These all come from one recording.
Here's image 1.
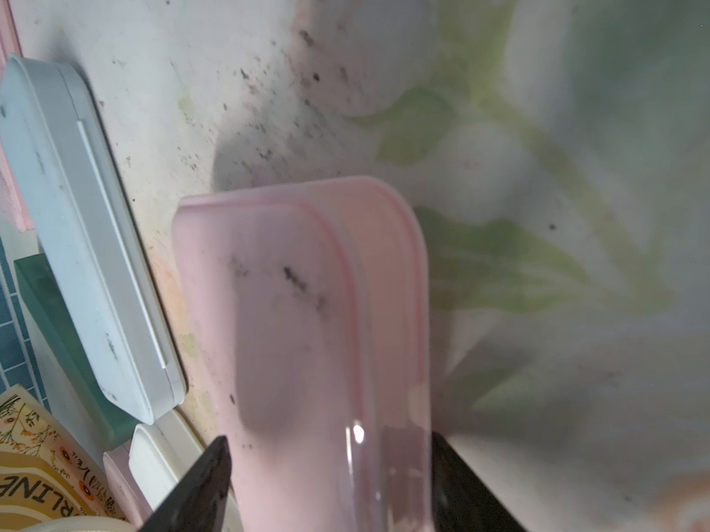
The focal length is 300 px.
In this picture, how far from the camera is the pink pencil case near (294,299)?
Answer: 0.072 m
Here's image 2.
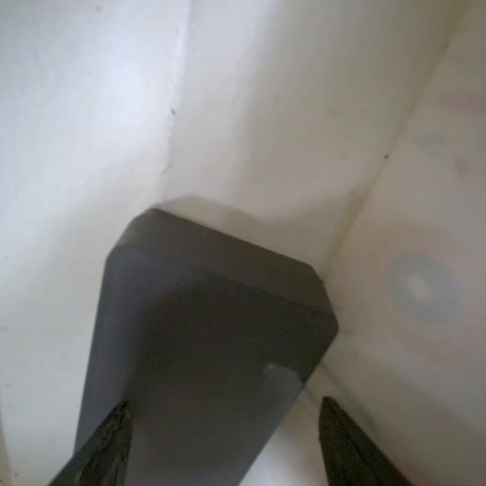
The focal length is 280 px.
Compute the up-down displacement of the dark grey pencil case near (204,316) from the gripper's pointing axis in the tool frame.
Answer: up by 0.034 m
